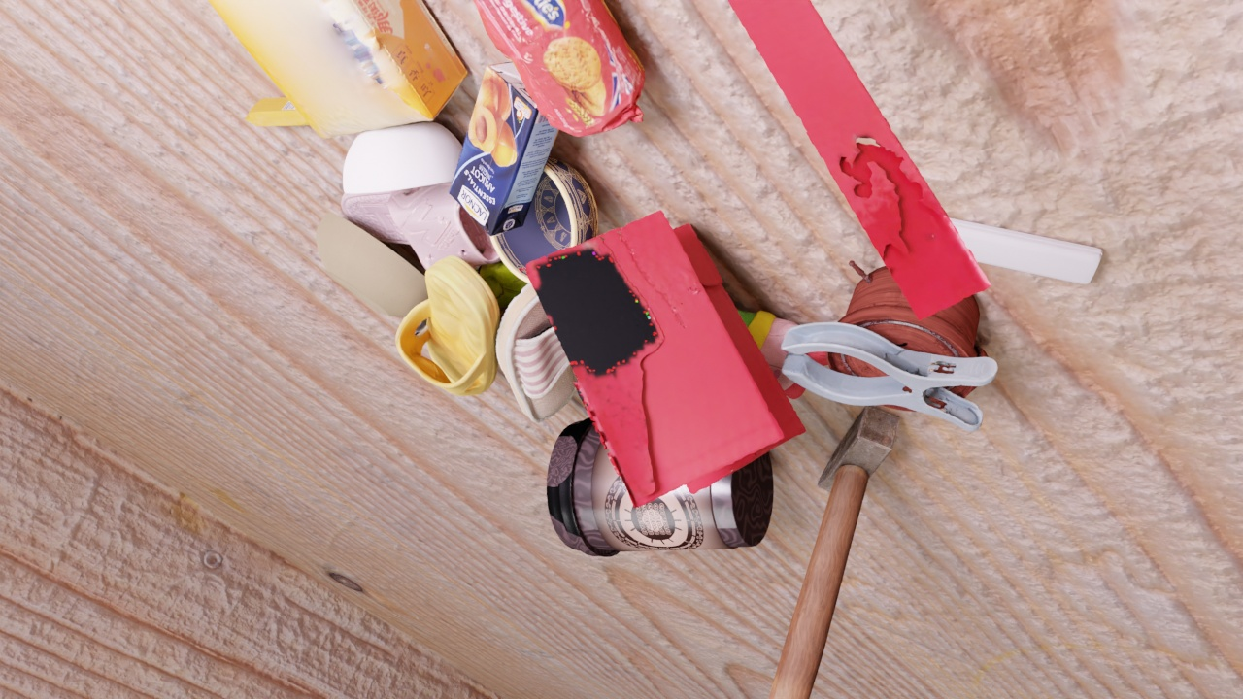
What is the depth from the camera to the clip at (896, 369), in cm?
72.0
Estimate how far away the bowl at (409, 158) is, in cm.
78.9
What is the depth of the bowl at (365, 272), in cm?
96.9
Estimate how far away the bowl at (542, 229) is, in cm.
79.0
